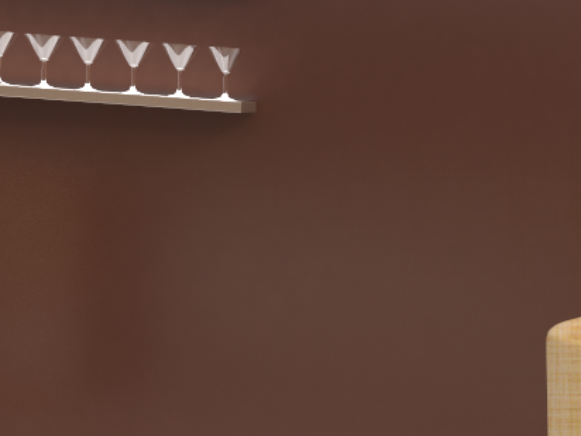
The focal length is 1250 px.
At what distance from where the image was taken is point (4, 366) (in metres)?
4.59

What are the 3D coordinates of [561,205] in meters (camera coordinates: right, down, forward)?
(0.91, -0.04, 4.15)

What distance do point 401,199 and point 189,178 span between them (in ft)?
2.46

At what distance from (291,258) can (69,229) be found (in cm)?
79

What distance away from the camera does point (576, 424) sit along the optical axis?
2.50 meters

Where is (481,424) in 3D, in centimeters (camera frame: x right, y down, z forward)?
(67, 72, 430)

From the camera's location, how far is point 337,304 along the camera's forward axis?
4.40 m

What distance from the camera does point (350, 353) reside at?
14.4ft

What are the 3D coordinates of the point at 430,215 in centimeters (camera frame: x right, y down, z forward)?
(48, -1, 429)

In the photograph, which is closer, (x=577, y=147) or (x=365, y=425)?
(x=577, y=147)

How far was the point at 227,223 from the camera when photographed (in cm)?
445

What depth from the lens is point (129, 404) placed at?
4.56 meters

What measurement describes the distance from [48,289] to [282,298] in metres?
0.84

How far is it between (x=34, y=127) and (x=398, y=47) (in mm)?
1300

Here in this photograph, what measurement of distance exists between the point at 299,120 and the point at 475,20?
690 mm

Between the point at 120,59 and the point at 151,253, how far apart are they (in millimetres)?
676

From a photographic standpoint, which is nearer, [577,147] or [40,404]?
[577,147]

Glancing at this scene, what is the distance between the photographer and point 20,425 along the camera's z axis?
4606 mm

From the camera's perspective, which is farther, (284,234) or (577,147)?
(284,234)

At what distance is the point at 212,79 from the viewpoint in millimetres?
4408

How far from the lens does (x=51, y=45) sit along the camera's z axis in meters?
4.31
